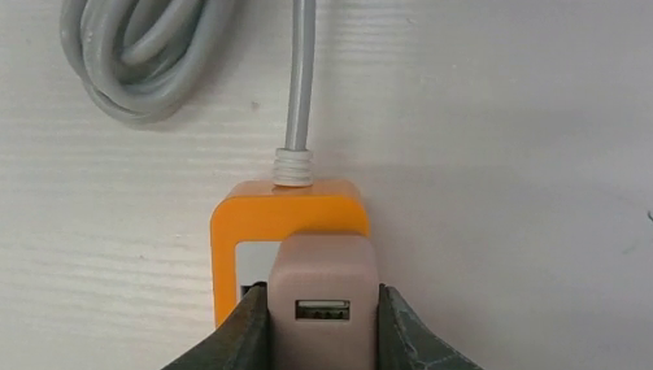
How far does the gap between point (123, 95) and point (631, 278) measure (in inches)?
7.88

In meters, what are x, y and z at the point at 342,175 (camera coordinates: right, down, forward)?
(0.006, -0.003, 0.219)

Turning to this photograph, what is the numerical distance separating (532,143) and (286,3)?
0.11 metres

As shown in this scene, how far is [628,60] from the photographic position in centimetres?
21.1

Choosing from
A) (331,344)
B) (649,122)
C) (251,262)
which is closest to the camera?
(331,344)

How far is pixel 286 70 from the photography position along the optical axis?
0.724 ft

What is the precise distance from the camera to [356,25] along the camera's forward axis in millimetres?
218

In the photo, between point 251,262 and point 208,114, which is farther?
point 208,114

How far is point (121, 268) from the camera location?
8.91 inches

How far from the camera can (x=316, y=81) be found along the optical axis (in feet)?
0.72

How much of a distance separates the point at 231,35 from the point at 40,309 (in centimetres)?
13.7

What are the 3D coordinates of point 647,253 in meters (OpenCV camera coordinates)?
(0.122, 0.026, 0.211)

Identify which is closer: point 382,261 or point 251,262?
point 251,262

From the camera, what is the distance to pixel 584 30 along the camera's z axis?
21.2cm

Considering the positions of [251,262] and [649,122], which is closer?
[251,262]

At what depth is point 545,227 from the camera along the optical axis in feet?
0.70

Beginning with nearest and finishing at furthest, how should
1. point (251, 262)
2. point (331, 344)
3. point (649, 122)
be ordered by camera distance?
point (331, 344), point (251, 262), point (649, 122)

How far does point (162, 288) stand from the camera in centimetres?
22.5

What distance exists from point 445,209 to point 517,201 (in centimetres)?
2.7

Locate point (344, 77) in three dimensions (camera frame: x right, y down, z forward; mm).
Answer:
(7, -41, 219)

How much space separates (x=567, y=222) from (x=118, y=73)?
0.17m

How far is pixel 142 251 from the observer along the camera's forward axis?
0.740 ft

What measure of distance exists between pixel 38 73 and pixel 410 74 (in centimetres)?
14.8
